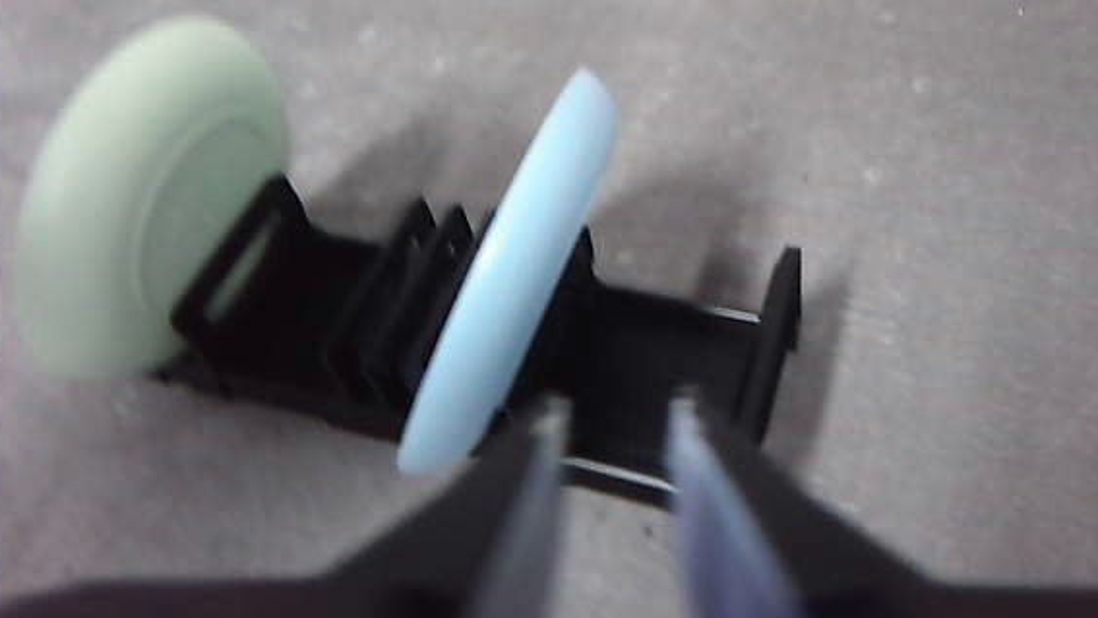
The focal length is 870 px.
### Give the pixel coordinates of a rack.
x=705, y=345

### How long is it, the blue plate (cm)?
~17.7 centimeters

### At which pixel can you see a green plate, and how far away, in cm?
x=142, y=217, 40.6 centimeters

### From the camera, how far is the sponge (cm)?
not visible

